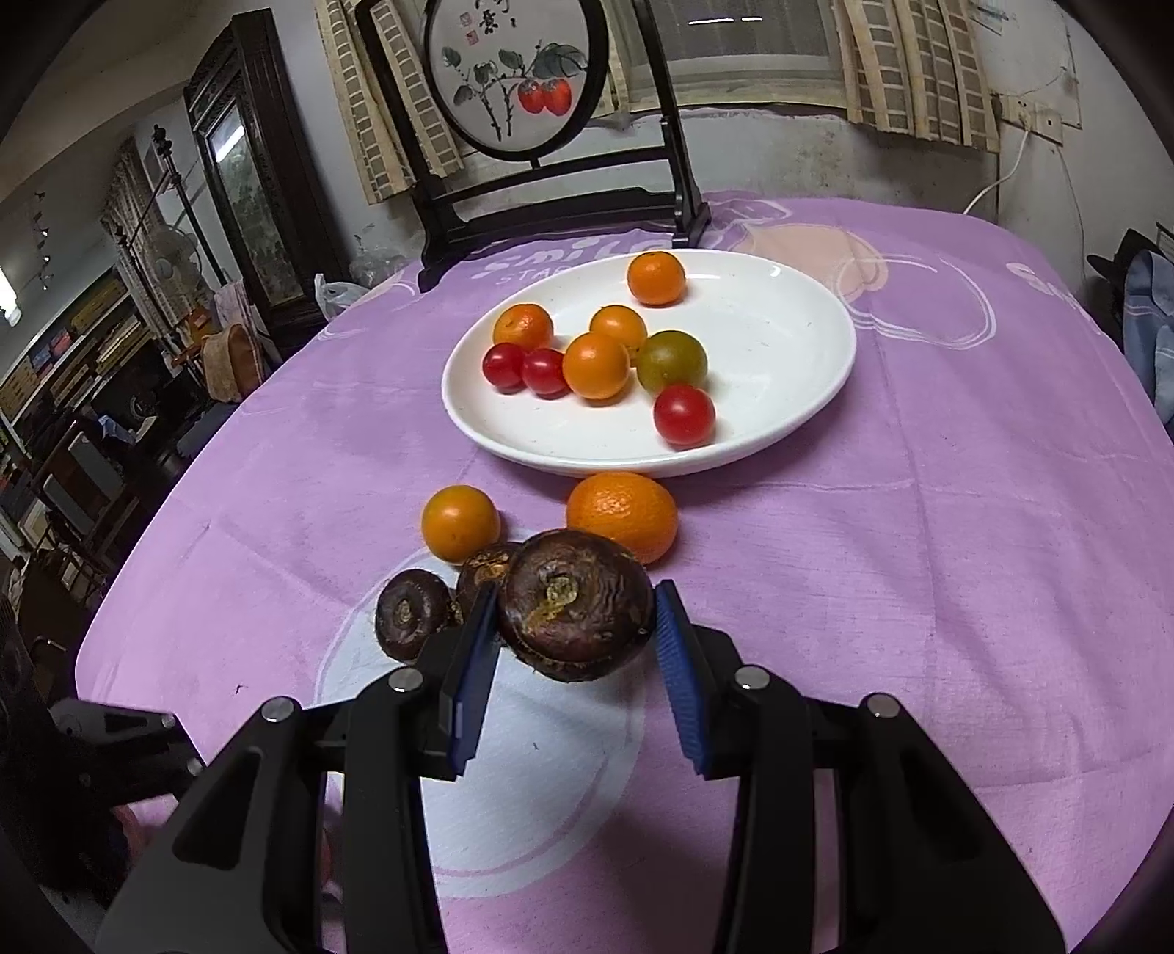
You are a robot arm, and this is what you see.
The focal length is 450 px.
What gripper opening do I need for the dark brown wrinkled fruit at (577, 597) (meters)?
0.040 m
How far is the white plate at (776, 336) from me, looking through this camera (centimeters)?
Its depth is about 26.3 cm.
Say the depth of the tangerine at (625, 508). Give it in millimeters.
The depth is 163 mm.
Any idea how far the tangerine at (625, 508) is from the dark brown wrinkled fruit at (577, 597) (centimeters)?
Around 6.0 cm.
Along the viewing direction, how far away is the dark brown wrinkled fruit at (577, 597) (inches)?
4.3 in from the camera.
